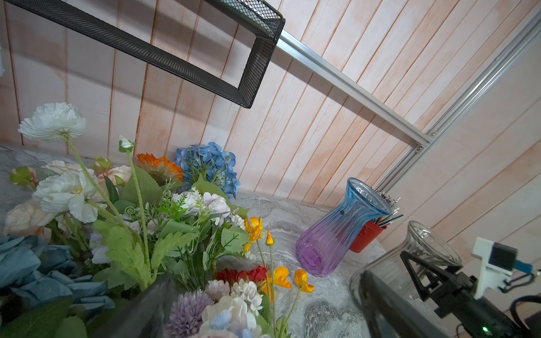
If the robot picked up the green stem at (143, 226), it would carry it to the leaf at (44, 315) by moving it to the left in the frame.
the green stem at (143, 226) is the destination; in depth from the camera, the tinted vase at (324, 244) goes closer
Horizontal move in the image needed to bring the green stem at (143, 226) to the tinted vase at (324, 244): right.
the depth move for the green stem at (143, 226) to reach the leaf at (44, 315), relative to the camera, is closer
The vertical direction in the picture that takes the leaf at (44, 315) to the green stem at (143, 226) is up.
